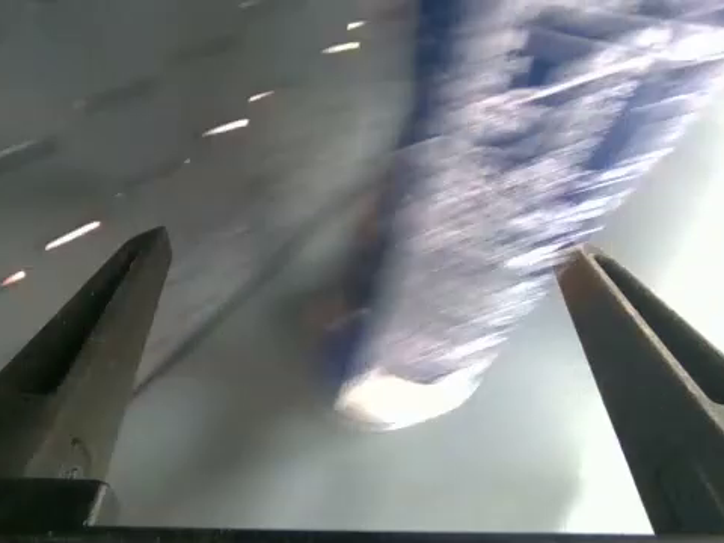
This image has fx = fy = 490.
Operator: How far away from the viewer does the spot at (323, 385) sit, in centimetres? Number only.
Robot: 19.7
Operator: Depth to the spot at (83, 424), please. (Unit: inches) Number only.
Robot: 3.2
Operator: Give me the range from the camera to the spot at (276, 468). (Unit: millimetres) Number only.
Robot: 178
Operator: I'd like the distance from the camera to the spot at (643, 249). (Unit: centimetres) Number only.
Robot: 25.1
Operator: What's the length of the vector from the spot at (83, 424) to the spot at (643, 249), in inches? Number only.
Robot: 10.0
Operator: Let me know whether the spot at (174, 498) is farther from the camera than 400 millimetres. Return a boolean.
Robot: False
